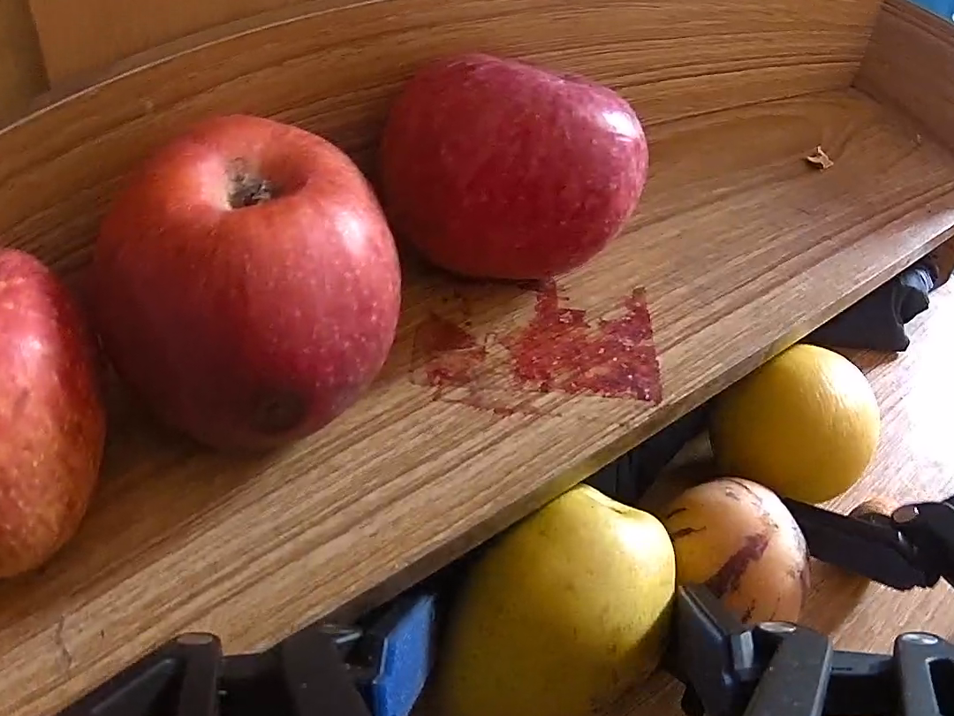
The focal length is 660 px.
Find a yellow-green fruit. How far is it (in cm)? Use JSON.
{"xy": [558, 620], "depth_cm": 13.4}
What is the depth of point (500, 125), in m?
0.132
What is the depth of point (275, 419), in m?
0.116
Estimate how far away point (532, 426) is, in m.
0.148
